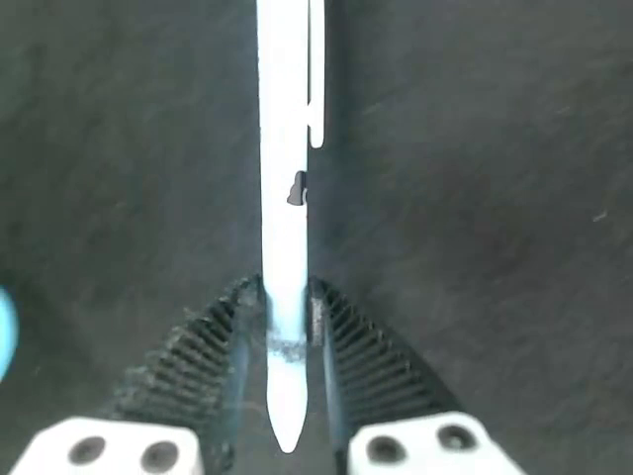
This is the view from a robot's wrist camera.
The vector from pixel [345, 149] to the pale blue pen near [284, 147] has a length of 3 centimeters.
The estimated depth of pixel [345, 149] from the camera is 14 centimeters.
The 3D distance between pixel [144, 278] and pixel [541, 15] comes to 15 centimeters.
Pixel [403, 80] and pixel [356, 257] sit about 6 centimeters from each other.
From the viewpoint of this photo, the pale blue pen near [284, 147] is 11 centimeters away.
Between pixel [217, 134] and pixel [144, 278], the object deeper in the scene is pixel [144, 278].
